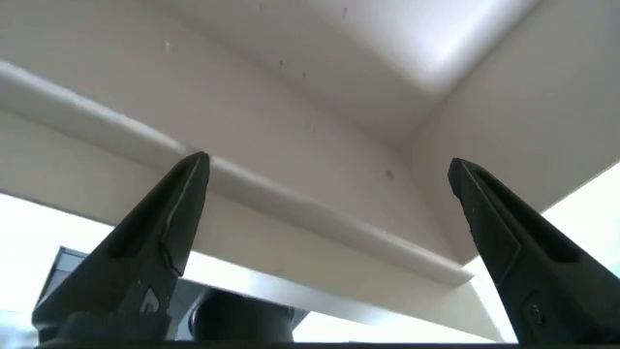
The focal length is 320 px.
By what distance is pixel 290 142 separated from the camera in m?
0.184

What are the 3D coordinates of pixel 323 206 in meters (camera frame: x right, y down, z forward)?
(0.007, 0.017, 0.158)

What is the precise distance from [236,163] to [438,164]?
161mm

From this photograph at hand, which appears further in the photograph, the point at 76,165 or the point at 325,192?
the point at 325,192

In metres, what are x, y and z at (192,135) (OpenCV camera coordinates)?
(-0.051, -0.016, 0.138)

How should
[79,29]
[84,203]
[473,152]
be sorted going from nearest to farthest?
[84,203] < [79,29] < [473,152]

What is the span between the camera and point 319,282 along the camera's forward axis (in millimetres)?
141

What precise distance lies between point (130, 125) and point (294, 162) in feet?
0.259

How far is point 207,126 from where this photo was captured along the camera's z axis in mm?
150

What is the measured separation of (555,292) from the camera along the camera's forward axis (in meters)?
0.073

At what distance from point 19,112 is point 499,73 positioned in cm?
26.6

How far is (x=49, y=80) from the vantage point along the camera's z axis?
0.376 feet

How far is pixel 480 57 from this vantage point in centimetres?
24.4

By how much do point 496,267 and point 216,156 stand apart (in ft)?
0.367

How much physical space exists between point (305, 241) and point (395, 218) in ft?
0.212

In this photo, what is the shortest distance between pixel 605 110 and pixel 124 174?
22.0cm

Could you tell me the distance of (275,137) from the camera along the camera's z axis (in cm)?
18.0

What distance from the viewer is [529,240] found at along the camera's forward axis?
0.269 feet

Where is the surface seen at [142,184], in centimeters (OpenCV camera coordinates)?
(-6.4, 0.5, 12.3)

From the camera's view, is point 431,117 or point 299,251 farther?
point 431,117

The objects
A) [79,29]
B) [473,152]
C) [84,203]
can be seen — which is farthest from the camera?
[473,152]

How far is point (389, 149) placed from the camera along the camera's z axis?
0.910 feet
